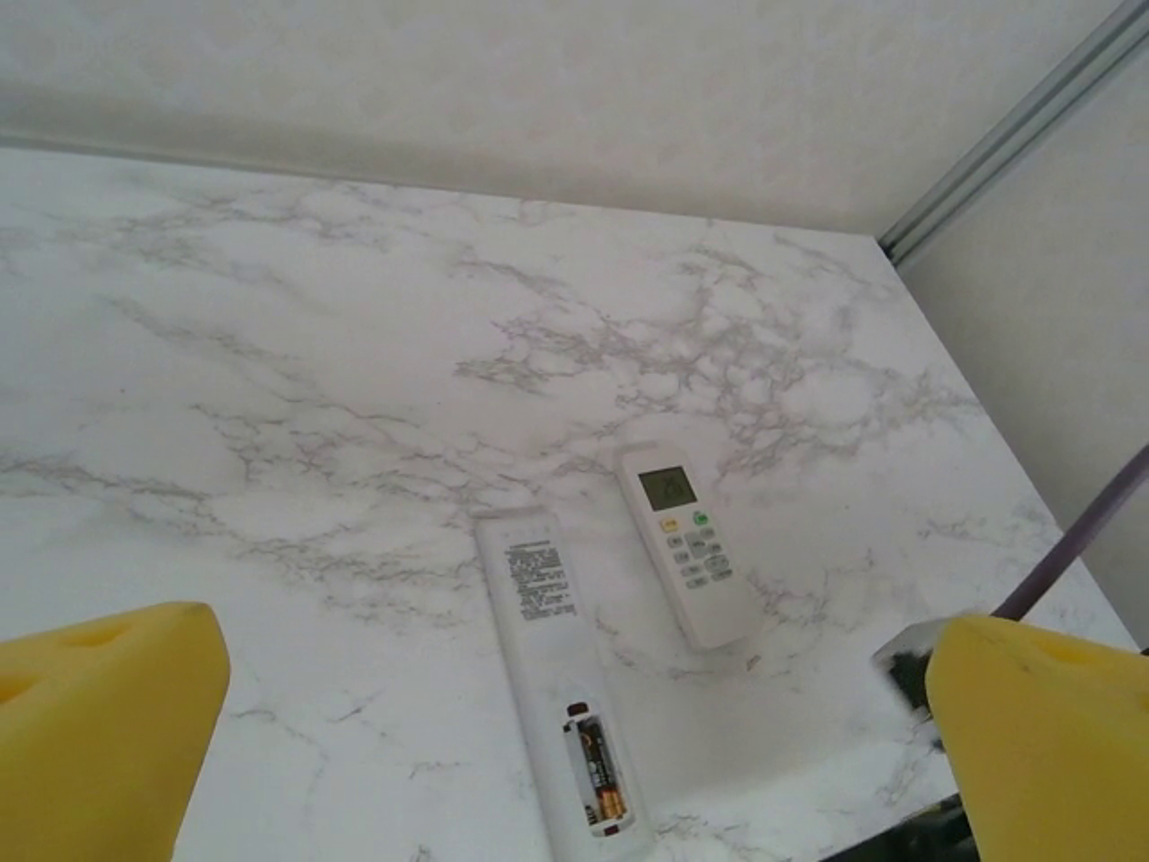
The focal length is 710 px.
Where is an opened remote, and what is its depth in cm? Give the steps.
Location: (535, 620)
Endpoints: (513, 699), (604, 677)
Size in the image = √((604 − 513)² + (699 − 677)²) = 94 px
Physical size ≈ 4.8 cm
Distance from the camera = focal length × physical size / size in the image = 710 × 4.8 / 94 = 36.3 cm
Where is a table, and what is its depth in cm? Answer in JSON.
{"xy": [270, 360], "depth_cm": 40.4}
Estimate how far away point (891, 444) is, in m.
0.61
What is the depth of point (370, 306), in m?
0.45
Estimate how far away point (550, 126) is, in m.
0.54
